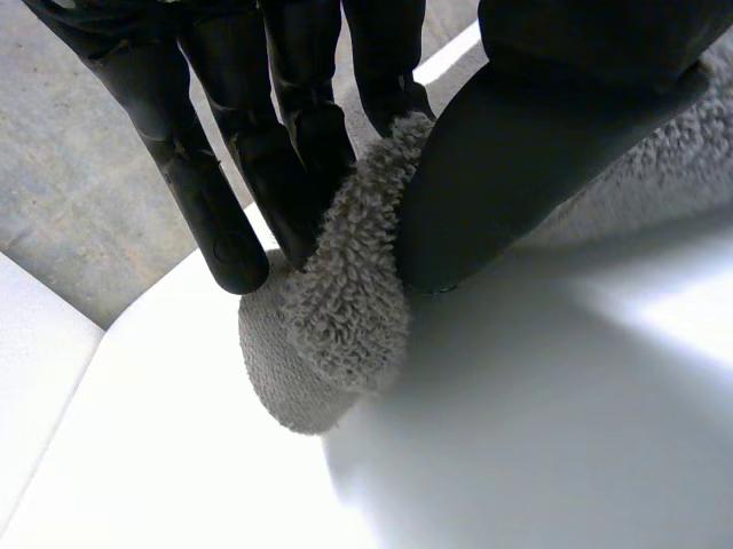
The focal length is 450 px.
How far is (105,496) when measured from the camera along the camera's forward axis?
9.62 inches

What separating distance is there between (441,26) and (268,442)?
0.552 meters

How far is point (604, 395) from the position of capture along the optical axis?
0.118 metres

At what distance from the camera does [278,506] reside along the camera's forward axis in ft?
0.524

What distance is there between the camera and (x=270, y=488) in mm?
169

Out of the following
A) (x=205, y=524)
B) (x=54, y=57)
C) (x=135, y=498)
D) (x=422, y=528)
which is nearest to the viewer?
(x=422, y=528)

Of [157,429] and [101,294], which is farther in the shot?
[101,294]

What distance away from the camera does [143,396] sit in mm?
320

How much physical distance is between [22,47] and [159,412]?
419 millimetres

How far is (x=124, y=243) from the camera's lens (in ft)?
1.780

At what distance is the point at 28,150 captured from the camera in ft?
1.578

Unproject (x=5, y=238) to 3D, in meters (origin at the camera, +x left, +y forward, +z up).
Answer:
(0.410, 0.504, 0.045)

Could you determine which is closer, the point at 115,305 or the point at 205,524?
the point at 205,524

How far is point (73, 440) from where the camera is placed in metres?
0.342

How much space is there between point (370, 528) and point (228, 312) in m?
0.235

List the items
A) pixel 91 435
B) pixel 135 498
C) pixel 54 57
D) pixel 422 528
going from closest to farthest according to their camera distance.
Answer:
pixel 422 528 < pixel 135 498 < pixel 91 435 < pixel 54 57

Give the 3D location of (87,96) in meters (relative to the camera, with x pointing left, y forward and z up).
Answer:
(0.302, 0.480, 0.196)

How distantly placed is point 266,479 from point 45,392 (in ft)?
1.156

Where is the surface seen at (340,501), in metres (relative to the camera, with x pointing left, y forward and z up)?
(0.009, 0.144, -0.072)

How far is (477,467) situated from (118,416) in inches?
11.45

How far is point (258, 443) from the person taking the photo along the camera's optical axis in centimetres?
19.5
